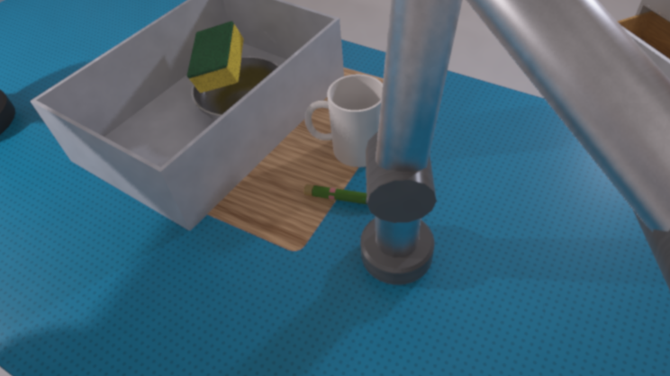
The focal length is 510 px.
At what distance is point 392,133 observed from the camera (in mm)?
459

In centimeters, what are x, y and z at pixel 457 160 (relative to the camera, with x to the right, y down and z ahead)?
(18.3, -4.1, 74.8)

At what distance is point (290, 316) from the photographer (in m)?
0.606

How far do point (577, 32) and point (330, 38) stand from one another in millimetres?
577

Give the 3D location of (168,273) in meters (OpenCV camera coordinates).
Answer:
(-0.212, 0.110, 0.658)

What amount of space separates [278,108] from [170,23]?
26.2cm

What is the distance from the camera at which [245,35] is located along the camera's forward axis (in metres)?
0.962

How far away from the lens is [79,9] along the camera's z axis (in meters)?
1.116

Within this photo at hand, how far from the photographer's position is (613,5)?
91.34 inches

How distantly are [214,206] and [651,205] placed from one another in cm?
57.9

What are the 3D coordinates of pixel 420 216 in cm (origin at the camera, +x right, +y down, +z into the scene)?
(8.9, 3.0, 52.5)

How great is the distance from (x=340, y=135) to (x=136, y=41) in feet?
1.215

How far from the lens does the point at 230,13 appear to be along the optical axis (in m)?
0.945

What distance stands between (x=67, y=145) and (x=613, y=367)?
2.522 ft

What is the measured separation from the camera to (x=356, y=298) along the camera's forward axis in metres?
0.615

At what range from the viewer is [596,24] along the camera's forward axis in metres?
0.261

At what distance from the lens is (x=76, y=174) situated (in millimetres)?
789
